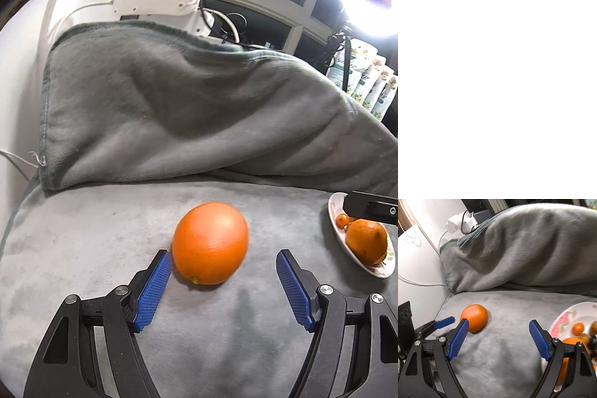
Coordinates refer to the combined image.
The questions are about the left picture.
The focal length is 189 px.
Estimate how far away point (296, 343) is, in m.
0.133
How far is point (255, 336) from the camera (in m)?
0.135
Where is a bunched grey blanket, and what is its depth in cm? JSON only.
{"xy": [182, 122], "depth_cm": 20.7}
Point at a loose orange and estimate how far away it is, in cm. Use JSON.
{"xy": [209, 243], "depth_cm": 13.5}
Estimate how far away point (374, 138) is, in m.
0.278
